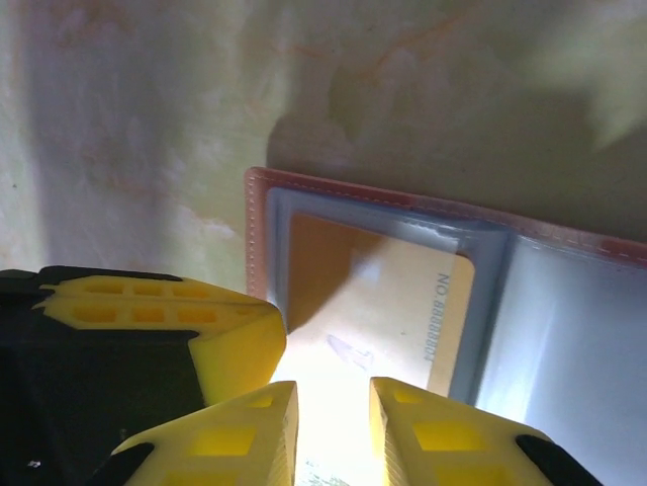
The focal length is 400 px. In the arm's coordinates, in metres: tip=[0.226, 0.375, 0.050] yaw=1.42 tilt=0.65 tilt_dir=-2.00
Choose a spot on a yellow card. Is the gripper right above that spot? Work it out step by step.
Yellow card: pixel (394, 304)
Going straight down, the gripper lands at: (378, 357)
Offset right in the image ≈ 0.005 m
Offset up in the image ≈ 0.017 m
Image right, in the arm's axes = (cos(yaw), sin(yaw)) = (cos(1.42), sin(1.42)) = (0.150, 0.989)
Image up, in the arm's axes = (-sin(yaw), cos(yaw)) = (-0.989, 0.150)
Move = offset right * image right + offset up * image up = 0.005 * (0.150, 0.989) + 0.017 * (-0.989, 0.150) = (-0.016, 0.007) m
Target = tip + move = (0.226, 0.375) + (-0.016, 0.007) = (0.210, 0.382) m
Distance to move = sqrt((-0.016)^2 + 0.007^2) = 0.017 m
Lined up (within 0.02 m)? 0.017 < 0.02, so yes
